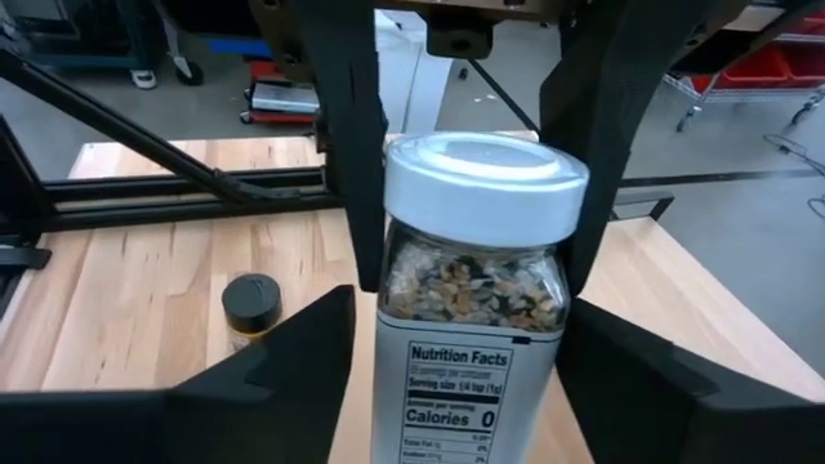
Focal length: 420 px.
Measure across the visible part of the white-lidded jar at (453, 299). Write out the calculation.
Actual span ≈ 4.0 cm
Endpoints: (379, 295), (567, 306)
Span in the image = √((567 − 379)² + (306 − 295)²) = 188 px
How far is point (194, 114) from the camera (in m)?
2.037
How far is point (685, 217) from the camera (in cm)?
199.4
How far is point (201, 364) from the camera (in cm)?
40.0
